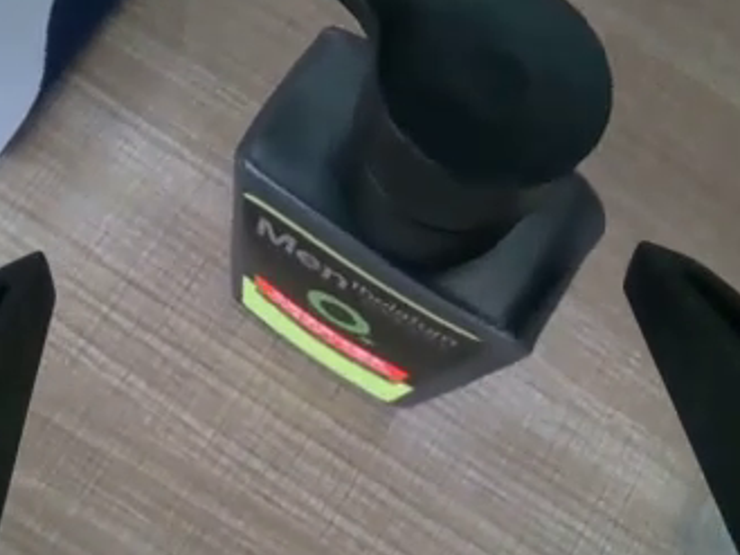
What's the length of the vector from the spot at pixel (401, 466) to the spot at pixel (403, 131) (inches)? The spot at pixel (403, 131) lies at a distance from the spot at pixel (401, 466) of about 5.3 in.
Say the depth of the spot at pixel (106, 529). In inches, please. The distance from the camera to the spot at pixel (106, 529) is 7.6 in.
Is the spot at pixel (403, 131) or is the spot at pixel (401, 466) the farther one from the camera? Between the spot at pixel (401, 466) and the spot at pixel (403, 131), the one that lies farther from the camera is the spot at pixel (401, 466).
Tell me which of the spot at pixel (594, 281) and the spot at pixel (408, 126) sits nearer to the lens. Of the spot at pixel (594, 281) and the spot at pixel (408, 126), the lower depth value goes to the spot at pixel (408, 126).
